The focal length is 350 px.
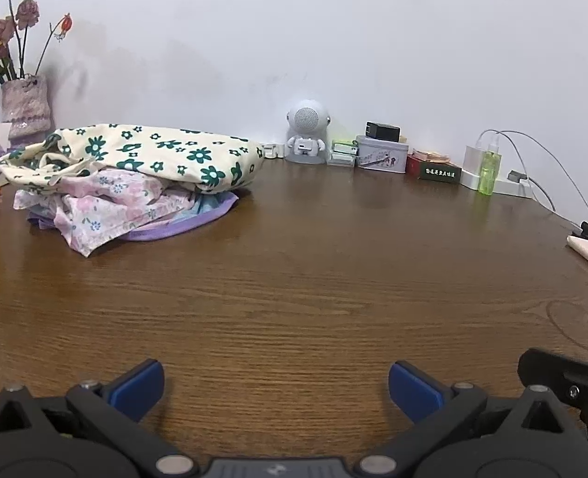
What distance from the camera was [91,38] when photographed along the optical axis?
61.3 cm

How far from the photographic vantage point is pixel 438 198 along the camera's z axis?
1.765 ft

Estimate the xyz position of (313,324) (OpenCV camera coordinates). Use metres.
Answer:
(0.012, 0.050, 0.199)

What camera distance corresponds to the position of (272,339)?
182 mm

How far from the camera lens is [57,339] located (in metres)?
0.16

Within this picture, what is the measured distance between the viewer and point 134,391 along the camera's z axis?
9.9 centimetres

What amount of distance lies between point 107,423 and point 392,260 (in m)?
0.27

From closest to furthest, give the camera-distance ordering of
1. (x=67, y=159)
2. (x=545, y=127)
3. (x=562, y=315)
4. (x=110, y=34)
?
(x=562, y=315)
(x=67, y=159)
(x=110, y=34)
(x=545, y=127)

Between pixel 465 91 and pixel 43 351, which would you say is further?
pixel 465 91

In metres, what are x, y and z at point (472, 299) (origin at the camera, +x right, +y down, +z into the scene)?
(0.143, 0.044, 0.245)

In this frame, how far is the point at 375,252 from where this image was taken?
11.95 inches

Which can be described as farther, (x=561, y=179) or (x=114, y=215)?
(x=561, y=179)

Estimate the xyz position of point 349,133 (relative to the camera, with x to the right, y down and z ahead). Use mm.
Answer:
(123, -238, 742)

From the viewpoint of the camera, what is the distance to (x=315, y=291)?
232 millimetres

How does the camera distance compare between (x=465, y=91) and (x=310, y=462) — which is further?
(x=465, y=91)

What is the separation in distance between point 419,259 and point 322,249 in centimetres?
9.0

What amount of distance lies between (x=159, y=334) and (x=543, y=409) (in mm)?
180

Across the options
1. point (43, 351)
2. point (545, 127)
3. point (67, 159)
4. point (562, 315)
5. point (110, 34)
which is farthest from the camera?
point (545, 127)

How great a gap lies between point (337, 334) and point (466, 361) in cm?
8.1

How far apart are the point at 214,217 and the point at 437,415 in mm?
303

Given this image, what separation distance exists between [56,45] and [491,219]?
3.278ft

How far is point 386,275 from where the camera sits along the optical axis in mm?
265

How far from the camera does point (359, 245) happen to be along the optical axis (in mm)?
315
